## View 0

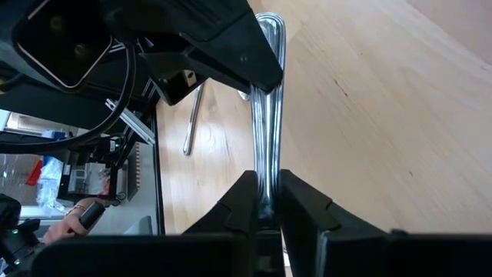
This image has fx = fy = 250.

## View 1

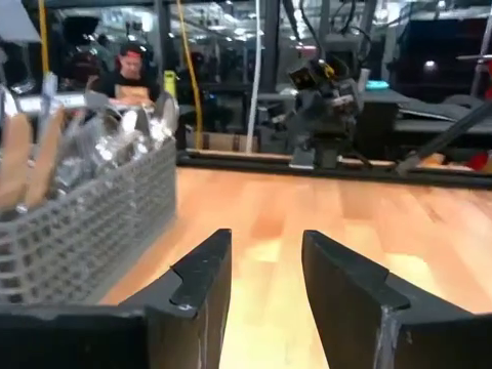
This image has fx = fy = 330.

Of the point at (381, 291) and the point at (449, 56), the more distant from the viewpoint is the point at (449, 56).
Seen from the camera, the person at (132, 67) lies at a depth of 113 in.
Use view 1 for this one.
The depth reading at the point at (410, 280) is 16 in.
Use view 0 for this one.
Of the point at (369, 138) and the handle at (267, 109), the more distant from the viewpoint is the point at (369, 138).
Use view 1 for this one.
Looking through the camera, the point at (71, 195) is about 12 in away.
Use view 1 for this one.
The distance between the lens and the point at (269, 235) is 19 in.
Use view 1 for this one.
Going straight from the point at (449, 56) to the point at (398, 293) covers 146 in.
